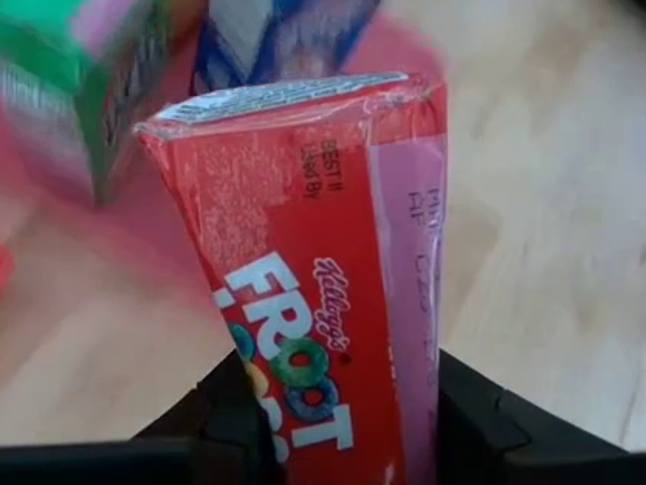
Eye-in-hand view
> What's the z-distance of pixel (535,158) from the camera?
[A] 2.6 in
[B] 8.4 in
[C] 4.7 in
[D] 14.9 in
[D] 14.9 in
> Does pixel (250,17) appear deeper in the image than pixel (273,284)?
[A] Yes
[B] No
[A] Yes
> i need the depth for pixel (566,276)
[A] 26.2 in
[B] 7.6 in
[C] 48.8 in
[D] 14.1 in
[D] 14.1 in
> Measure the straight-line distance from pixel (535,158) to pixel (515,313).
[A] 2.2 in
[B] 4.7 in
[B] 4.7 in
